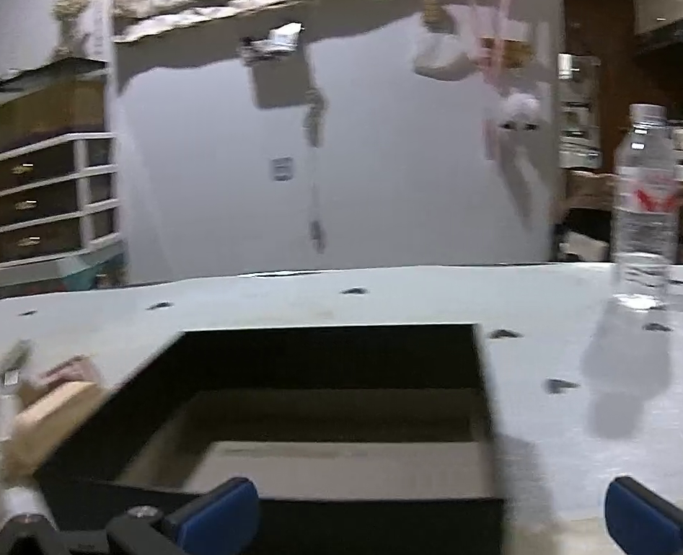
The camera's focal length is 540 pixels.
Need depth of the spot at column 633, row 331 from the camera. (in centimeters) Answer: From the viewpoint of this photo, the spot at column 633, row 331 is 45.4cm away.
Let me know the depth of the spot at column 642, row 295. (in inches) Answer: The spot at column 642, row 295 sits 20.5in from the camera.
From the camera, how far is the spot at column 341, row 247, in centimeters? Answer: In camera coordinates, the spot at column 341, row 247 has a depth of 133.5cm.
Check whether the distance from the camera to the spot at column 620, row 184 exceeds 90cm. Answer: Nope
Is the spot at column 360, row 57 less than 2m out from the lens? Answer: Yep
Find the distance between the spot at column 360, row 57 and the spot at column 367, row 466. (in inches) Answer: The distance separating the spot at column 360, row 57 and the spot at column 367, row 466 is roughly 44.2in.
